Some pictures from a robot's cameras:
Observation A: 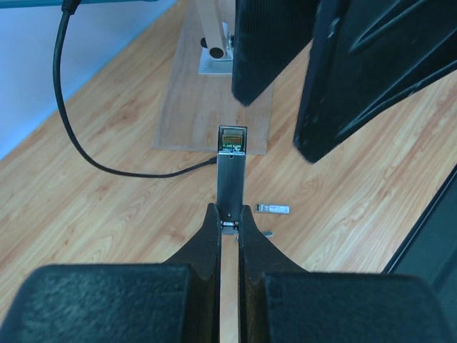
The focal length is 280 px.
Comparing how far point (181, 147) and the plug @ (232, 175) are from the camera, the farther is point (181, 147).
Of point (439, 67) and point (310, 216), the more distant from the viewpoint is point (310, 216).
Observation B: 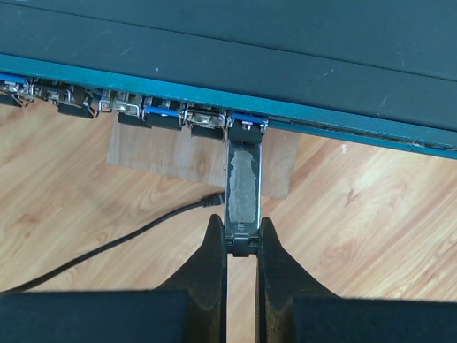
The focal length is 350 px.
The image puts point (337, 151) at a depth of 41.8 cm.
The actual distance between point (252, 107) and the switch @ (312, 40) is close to 2.8 cm.
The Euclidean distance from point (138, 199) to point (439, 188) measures 37.3 cm.
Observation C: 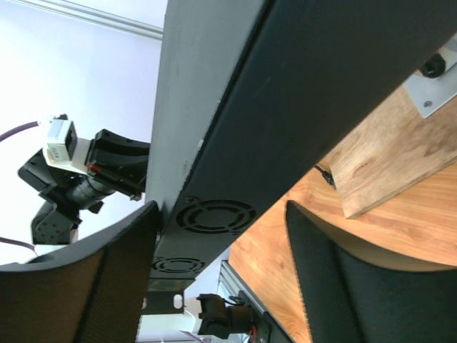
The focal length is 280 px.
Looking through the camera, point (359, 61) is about 6.6 cm away.
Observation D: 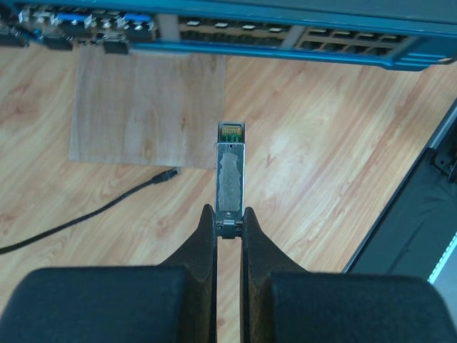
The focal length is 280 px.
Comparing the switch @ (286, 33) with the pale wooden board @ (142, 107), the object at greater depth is the pale wooden board.
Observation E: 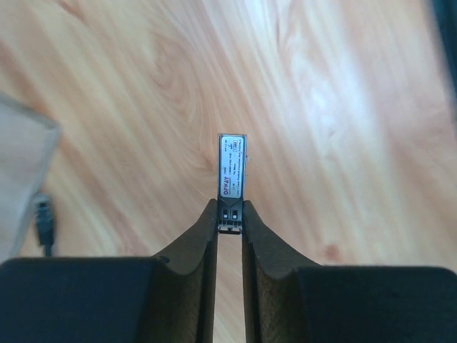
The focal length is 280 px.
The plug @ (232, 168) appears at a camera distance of 13.2 cm.
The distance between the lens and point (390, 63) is 18.2 cm.
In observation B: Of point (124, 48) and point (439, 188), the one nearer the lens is point (124, 48).
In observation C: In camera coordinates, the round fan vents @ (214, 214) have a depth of 12.7 cm.
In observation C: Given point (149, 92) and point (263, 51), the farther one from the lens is point (149, 92).
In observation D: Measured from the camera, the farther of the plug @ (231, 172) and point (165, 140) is point (165, 140).
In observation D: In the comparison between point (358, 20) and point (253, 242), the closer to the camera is point (253, 242).
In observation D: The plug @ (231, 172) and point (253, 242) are 4.2 cm apart.
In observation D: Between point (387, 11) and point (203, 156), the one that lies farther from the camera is point (203, 156).
